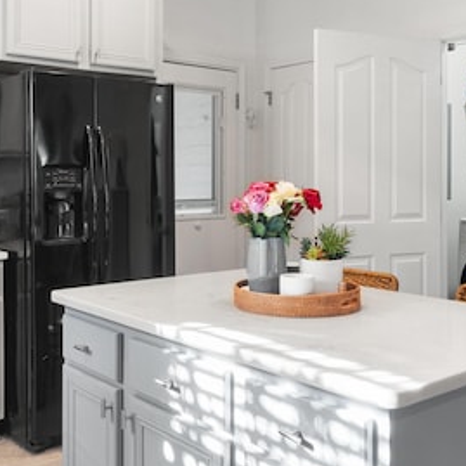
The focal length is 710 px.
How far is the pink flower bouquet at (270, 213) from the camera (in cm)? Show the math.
Edge pixels: (229, 207), (322, 209)
Actual span ≈ 26.0 cm
Span in pixels = sqrt((322 - 229)^2 + (209 - 207)^2) = 93 px
Depth = focal length * actual span / span in pixels = 710 * 26.0 / 93 = 198.5 cm
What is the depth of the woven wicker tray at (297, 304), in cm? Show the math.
Edge pixels: (232, 298), (361, 301)
Actual span ≈ 34.4 cm
Span in pixels = sqrt((361 - 232)^2 + (301 - 298)^2) = 129 px
Depth = focal length * actual span / span in pixels = 710 * 34.4 / 129 = 189.3 cm
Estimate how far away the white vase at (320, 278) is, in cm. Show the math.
Edge pixels: (299, 271), (343, 271)
Actual span ≈ 12.2 cm
Span in pixels = 343 - 299 = 44 px
Depth = focal length * actual span / span in pixels = 710 * 12.2 / 44 = 196.9 cm
